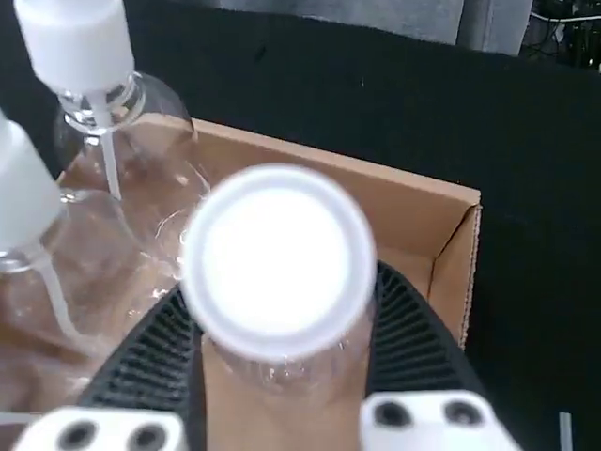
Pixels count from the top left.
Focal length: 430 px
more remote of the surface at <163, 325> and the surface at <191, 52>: surface at <191, 52>
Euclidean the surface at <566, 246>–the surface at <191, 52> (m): 0.25
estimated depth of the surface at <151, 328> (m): 0.10
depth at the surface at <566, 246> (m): 0.19
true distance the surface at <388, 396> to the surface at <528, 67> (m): 0.24
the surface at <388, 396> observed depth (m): 0.08
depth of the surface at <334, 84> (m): 0.26
